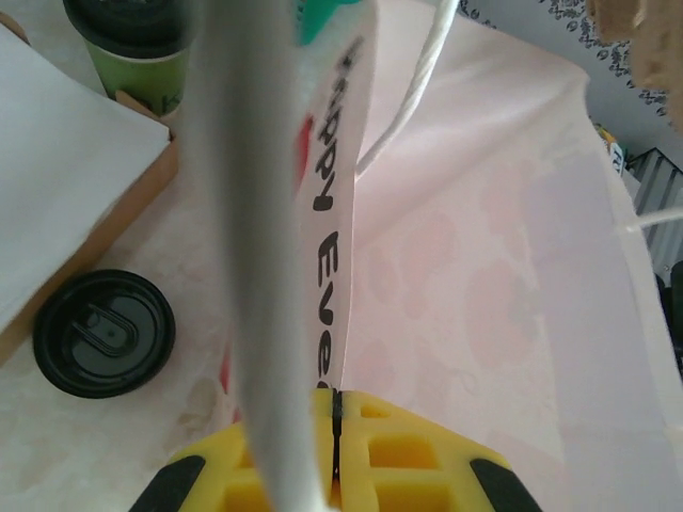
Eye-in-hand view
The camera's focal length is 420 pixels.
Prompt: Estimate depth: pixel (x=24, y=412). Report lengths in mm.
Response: 291 millimeters

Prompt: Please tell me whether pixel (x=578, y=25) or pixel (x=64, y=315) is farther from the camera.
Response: pixel (x=578, y=25)

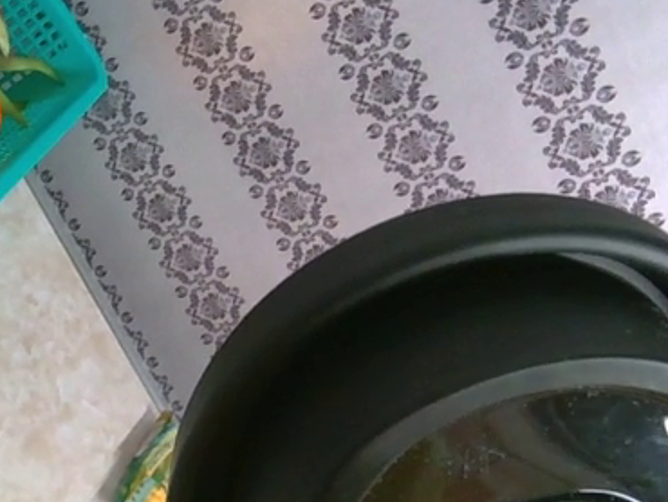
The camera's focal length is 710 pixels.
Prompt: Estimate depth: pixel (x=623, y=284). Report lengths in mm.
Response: 90 millimeters

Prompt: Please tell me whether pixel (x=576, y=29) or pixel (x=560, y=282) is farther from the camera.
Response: pixel (x=576, y=29)

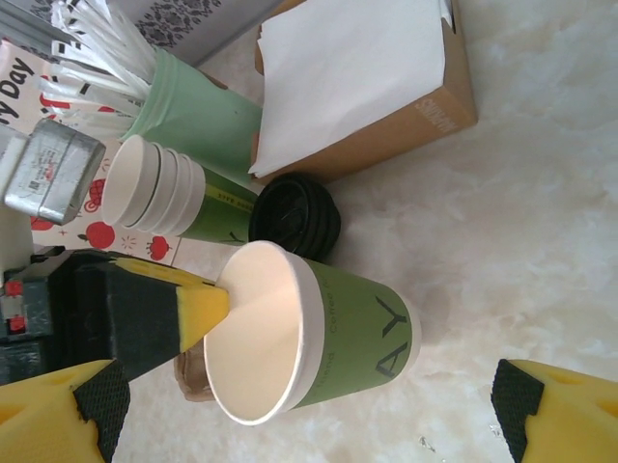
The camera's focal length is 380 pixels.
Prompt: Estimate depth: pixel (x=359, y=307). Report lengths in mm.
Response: 192 millimeters

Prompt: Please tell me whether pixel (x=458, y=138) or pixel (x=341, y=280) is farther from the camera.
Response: pixel (x=458, y=138)

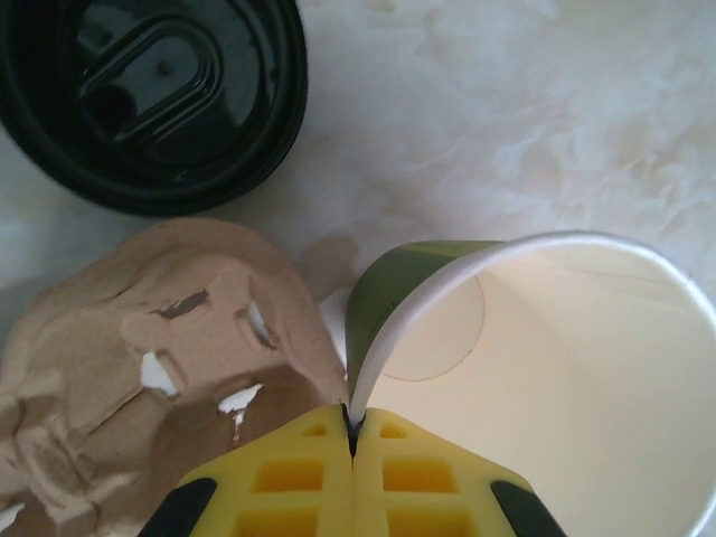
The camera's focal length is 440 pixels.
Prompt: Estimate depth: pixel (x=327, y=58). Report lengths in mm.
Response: 174 millimeters

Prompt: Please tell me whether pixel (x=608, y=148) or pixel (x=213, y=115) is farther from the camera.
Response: pixel (x=608, y=148)

